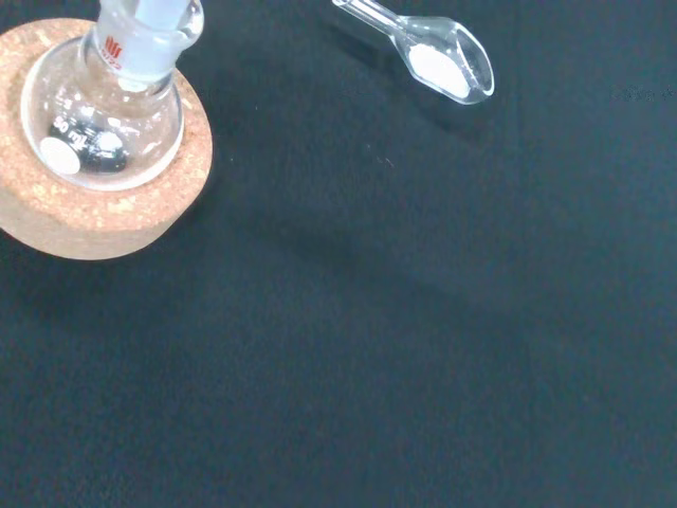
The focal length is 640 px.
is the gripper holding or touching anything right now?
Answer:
nothing that can be seen
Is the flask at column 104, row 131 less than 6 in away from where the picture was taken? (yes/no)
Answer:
no
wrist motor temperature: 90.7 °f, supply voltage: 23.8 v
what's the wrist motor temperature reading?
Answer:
90.7 °f
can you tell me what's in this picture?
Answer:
a round glass flask with a stopper sits in a cork ring at the upper left, and a clear scoop-shaped glass piece with white powder in it lies near the top, all on a dark surface.
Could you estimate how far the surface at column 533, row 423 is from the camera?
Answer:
12.8 in
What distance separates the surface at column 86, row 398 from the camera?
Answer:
8.5 in
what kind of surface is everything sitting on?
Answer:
it's a plain, dark, nearly black surface.
